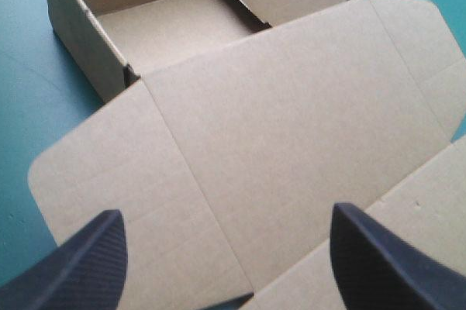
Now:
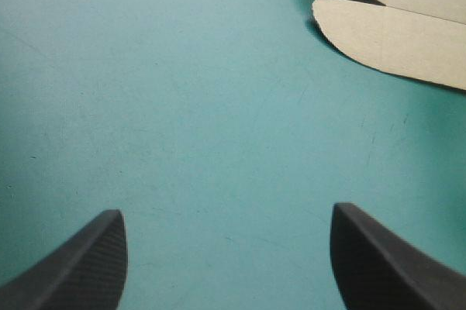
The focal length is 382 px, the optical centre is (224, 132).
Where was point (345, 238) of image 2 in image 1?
on the gripper
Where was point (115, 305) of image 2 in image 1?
on the gripper
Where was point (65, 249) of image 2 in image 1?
on the gripper
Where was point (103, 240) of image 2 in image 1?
on the gripper
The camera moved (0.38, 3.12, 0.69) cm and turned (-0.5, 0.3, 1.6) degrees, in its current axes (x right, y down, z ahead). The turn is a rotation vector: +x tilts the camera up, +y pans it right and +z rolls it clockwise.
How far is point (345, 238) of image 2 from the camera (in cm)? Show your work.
Same point in image 1: it moves with the camera, so can't triangulate
Depth by eye ≈ 10.6 cm
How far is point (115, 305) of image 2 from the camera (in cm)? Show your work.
Same point in image 1: it moves with the camera, so can't triangulate
Depth by eye ≈ 11.0 cm
